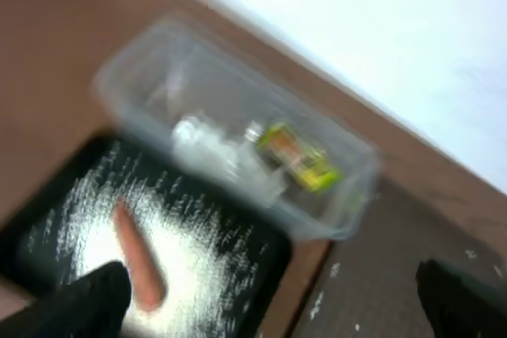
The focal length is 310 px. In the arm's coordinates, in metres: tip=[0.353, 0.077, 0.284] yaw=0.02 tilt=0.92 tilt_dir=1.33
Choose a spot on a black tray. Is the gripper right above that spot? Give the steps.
Black tray: at (31, 267)
Spot straight below the gripper: (186, 296)
Error right in the picture ≈ -0.159 m
Error up in the picture ≈ 0.023 m
Picture right, in the arm's axes = (cos(yaw), sin(yaw)) = (cos(0.02), sin(0.02)) = (1.000, 0.020)
Picture up, in the arm's axes = (-sin(yaw), cos(yaw)) = (-0.020, 1.000)
Move = error right × picture right + error up × picture up = -0.159 × (1.000, 0.020) + 0.023 × (-0.020, 1.000) = (-0.159, 0.020) m
Goal = tip + move = (0.353, 0.077) + (-0.159, 0.020) = (0.194, 0.097) m
Distance to move = √((-0.159)² + 0.020²) = 0.160 m
Lined up (within 0.02 m)? 0.160 ≥ 0.02, so no
